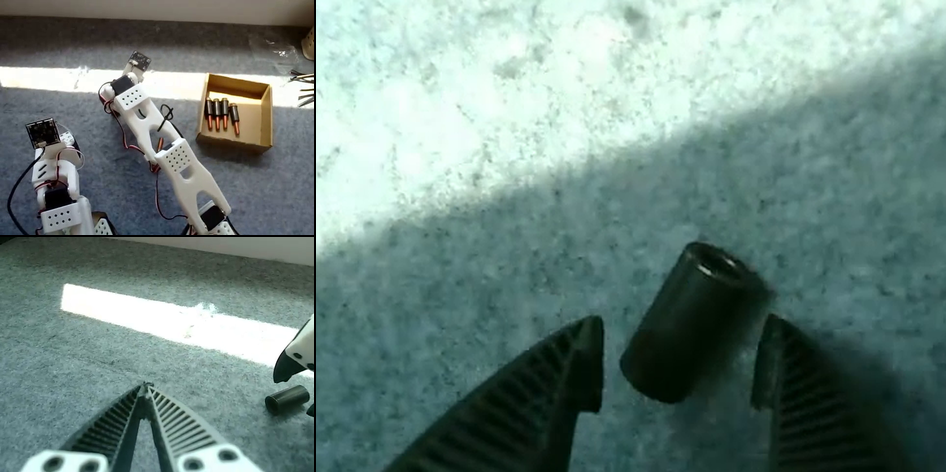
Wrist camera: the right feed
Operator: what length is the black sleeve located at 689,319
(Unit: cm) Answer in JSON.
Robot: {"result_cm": 3.7}
